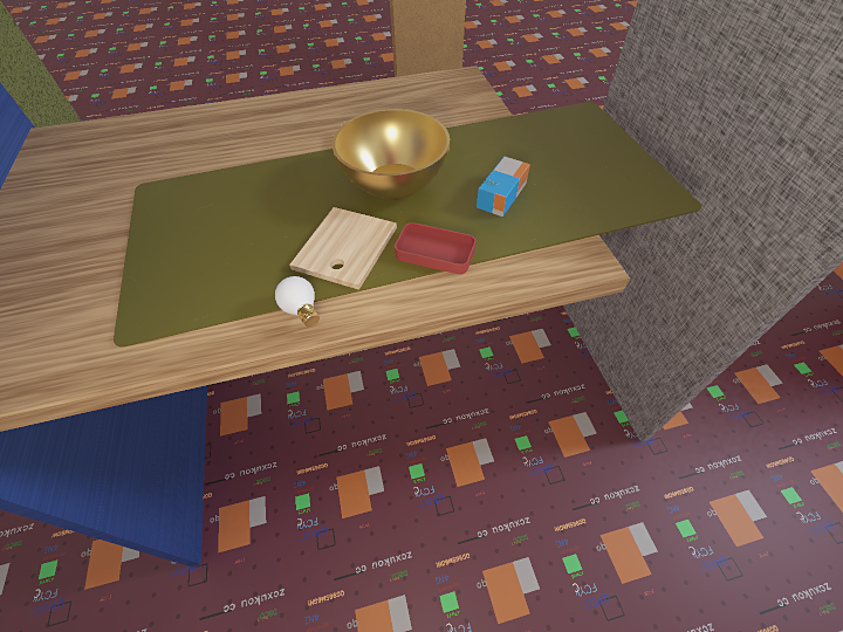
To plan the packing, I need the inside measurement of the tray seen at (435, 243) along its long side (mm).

82mm.

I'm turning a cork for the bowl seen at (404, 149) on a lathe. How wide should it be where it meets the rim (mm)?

134mm.

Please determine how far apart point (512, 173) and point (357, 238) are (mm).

206mm.

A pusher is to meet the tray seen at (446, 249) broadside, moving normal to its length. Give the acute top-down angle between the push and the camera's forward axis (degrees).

19 degrees.

